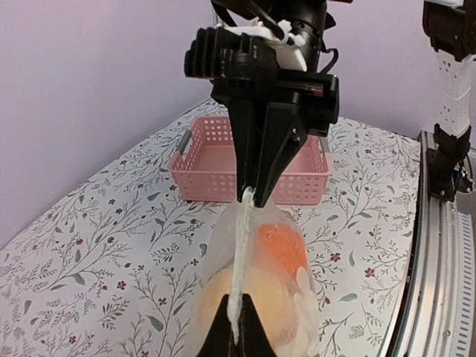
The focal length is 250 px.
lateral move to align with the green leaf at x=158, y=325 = 11.2 centimeters to the left
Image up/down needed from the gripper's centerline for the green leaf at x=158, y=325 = down
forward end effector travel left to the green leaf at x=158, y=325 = 12.3 centimeters
